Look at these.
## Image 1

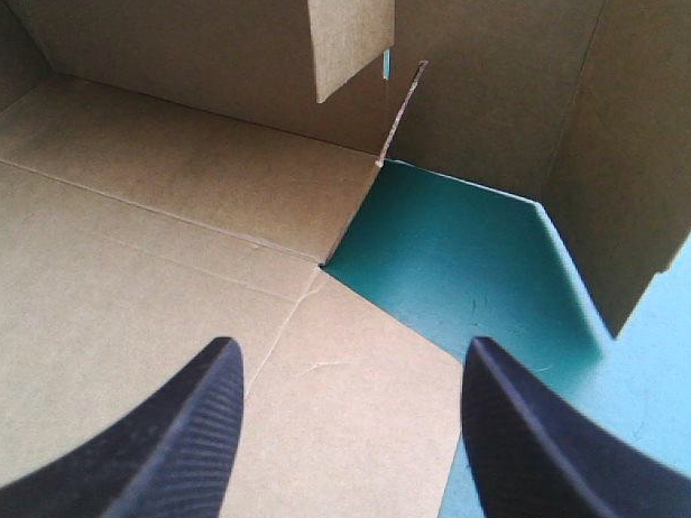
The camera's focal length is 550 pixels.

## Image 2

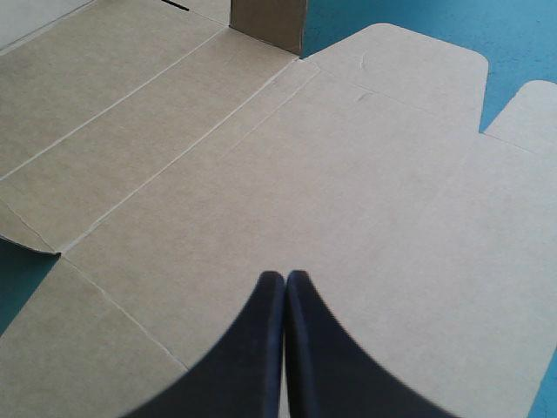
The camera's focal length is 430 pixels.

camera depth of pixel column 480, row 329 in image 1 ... 11.5 in
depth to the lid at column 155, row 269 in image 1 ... 12.4 in
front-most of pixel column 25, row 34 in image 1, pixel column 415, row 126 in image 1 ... Pixel column 415, row 126 in image 1
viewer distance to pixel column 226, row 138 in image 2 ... 14.2 in
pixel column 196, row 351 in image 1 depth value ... 11.2 in
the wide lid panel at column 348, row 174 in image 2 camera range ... 13.1 in
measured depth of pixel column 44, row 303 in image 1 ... 11.9 in
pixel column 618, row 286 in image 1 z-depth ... 10.6 in
